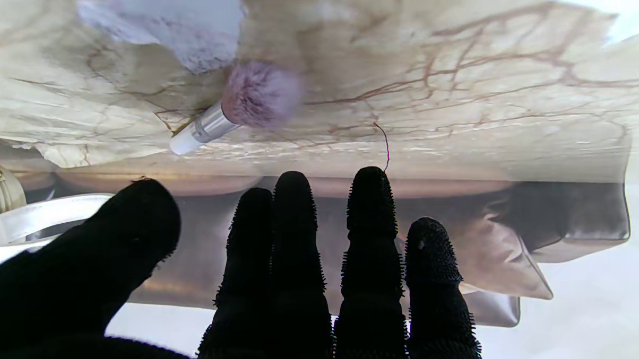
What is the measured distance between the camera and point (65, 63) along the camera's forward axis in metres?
0.07

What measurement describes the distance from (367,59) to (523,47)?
0.03 metres

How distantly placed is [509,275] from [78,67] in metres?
0.53

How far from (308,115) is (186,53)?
0.193 feet

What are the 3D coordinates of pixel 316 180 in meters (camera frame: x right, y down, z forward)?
(-0.007, 0.002, 0.486)

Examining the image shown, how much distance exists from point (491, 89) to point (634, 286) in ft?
1.81

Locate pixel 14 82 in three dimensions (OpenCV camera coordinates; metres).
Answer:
(-0.096, -0.030, 0.087)

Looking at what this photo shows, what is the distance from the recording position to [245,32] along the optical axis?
6.1 cm

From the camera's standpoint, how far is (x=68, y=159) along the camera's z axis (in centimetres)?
21.1

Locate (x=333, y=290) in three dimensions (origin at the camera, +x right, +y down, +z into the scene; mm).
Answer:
(21, 173, 446)

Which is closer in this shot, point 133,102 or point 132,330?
point 133,102

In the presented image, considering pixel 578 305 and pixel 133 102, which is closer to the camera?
pixel 133 102

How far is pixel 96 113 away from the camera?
118mm

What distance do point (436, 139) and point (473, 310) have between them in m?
0.38

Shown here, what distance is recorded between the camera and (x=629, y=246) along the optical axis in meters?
0.43

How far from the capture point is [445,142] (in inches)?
6.92

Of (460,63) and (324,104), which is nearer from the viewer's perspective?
(460,63)

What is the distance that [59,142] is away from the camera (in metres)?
0.18

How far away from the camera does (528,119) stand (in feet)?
0.40

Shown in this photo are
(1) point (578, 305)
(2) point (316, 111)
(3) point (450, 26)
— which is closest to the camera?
(3) point (450, 26)

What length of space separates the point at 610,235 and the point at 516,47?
55.0cm

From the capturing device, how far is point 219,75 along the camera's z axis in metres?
0.08

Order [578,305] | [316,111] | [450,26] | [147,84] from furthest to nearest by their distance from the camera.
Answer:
[578,305] → [316,111] → [147,84] → [450,26]
